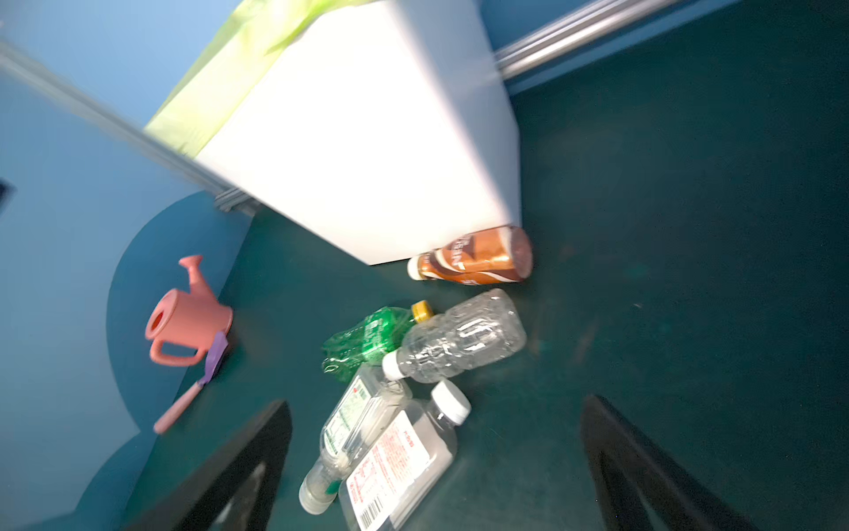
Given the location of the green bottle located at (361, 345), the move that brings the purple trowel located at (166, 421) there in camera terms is 42.7cm right, 20.5cm up and 20.5cm back.
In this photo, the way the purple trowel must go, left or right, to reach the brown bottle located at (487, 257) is right.
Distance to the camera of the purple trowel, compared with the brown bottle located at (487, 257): farther.
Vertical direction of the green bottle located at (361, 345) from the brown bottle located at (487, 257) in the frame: down
